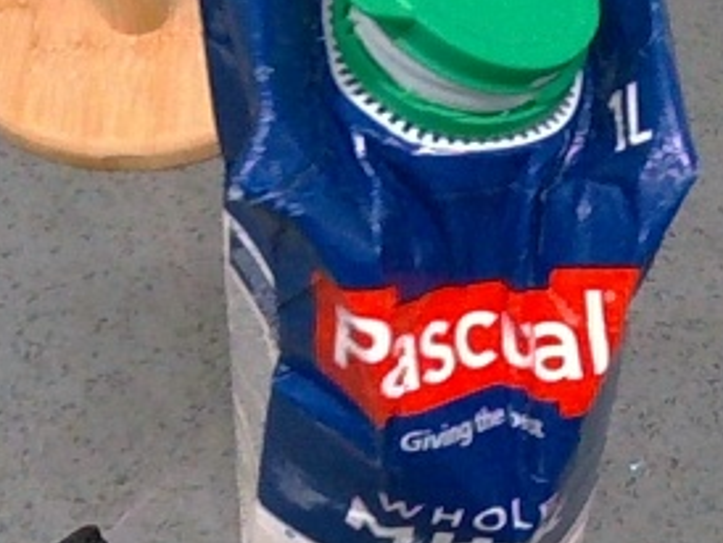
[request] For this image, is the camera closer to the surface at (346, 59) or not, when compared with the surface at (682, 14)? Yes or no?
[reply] Yes
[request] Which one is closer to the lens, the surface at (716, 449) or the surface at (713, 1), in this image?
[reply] surface at (716, 449)
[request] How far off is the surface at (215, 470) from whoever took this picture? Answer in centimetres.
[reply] 29.9
